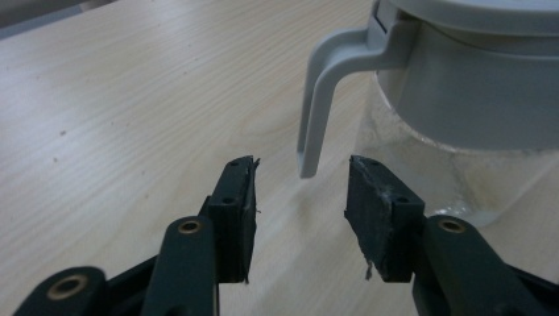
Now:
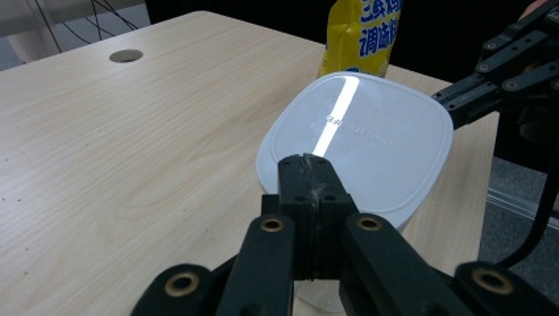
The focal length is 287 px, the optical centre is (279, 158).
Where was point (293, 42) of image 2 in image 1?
out of view
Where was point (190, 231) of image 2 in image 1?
[320, 162]
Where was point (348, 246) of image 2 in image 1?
on the gripper
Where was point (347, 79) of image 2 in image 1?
out of view
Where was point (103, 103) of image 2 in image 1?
[194, 35]
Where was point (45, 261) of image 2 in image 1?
[164, 185]
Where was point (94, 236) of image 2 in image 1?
[210, 163]
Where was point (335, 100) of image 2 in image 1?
out of view
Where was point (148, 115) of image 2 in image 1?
[244, 45]
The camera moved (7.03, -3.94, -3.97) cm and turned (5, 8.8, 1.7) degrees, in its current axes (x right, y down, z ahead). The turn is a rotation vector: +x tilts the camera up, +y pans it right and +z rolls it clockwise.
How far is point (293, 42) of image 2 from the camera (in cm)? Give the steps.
In image 1: out of view, so can't triangulate
Depth by eye ≈ 53.3 cm
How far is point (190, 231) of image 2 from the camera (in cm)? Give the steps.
In image 1: (320, 162)
Lens distortion: small
With the camera's turn undone = (320, 162) rotated by (-5, -8.8, -1.7) degrees = (276, 186)
Disparity in x = 276 - 190 = 86 px
Pixels from centre = 276 - 279 = -3 px
Depth = (focal length * move right - pixels from centre * move ahead) / disparity = (287 * 7.03 - (-3) * (-3.97)) / 86 = (2017.61 - 11.91) / 86 = 2005.7 / 86 = 23.3 cm
